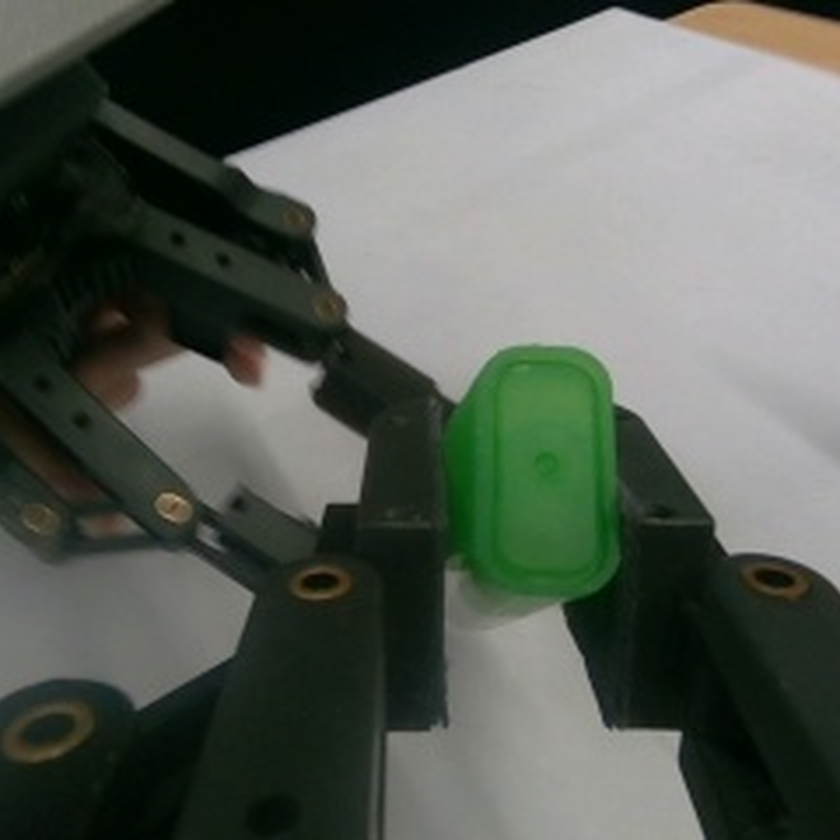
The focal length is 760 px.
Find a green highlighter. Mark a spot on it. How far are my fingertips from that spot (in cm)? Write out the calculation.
Where the fingertips would meet: at (492, 463), depth ≈ 11.2 cm
Green highlighter: at (530, 435), depth ≈ 8.4 cm
Forward = object depth - fingertip depth = 8.4 - 11.2 = -2.8 cm
Right of the fingertips ≈ 0.2 cm
Down from the fingertips ≈ -0.5 cm
Straight-line distance = √(forward² + right² + down²) = √((-2.8)² + 0.2² + (-0.5)²) = 2.9 cm
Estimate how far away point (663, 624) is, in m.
0.077
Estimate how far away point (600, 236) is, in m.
0.333
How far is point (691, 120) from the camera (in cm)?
39.2
